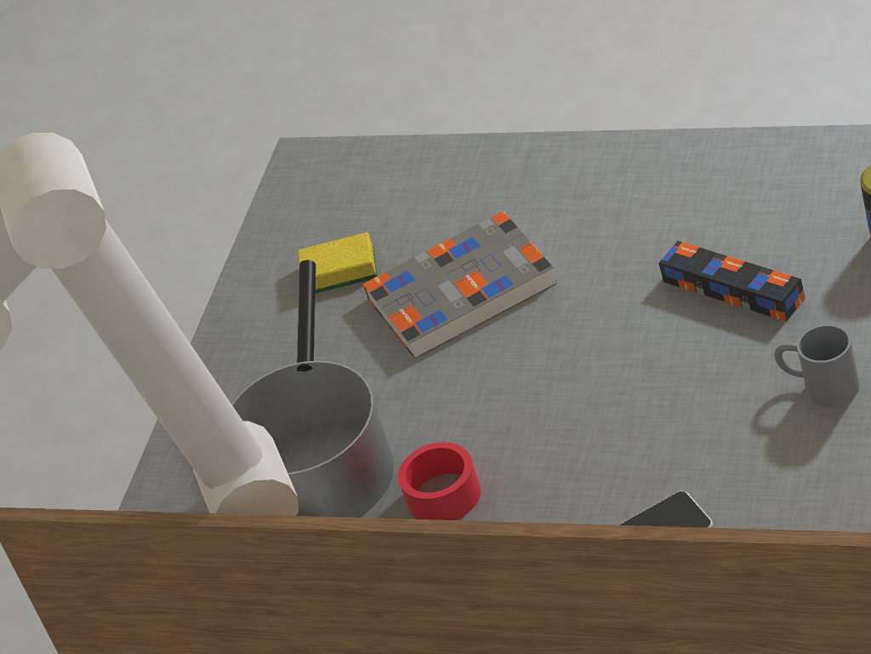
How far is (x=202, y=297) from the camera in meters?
5.15

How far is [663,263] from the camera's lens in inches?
143.17

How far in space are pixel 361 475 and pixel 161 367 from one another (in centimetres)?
43.8

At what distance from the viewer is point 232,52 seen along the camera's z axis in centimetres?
569.9

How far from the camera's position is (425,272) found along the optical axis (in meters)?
3.75

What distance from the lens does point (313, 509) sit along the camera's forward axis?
11.328 feet

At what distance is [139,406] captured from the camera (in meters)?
4.97

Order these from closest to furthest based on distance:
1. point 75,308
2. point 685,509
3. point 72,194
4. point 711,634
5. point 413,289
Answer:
point 72,194 < point 711,634 < point 685,509 < point 413,289 < point 75,308

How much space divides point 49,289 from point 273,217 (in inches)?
55.50

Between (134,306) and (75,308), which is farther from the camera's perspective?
(75,308)

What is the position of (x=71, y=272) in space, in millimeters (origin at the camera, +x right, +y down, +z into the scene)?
(-395, -60, 2986)

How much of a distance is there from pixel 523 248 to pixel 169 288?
1.58 m

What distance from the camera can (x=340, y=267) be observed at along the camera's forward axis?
3.80 meters

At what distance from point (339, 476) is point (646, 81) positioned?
204.8 centimetres

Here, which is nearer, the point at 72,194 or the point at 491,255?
the point at 72,194

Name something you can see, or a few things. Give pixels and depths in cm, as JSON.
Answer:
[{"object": "mug", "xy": [824, 364], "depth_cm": 337.6}, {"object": "box", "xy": [732, 280], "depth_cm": 358.0}]

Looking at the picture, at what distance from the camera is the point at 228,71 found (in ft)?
18.55

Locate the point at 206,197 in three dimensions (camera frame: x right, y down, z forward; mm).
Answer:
(-447, -253, 5369)
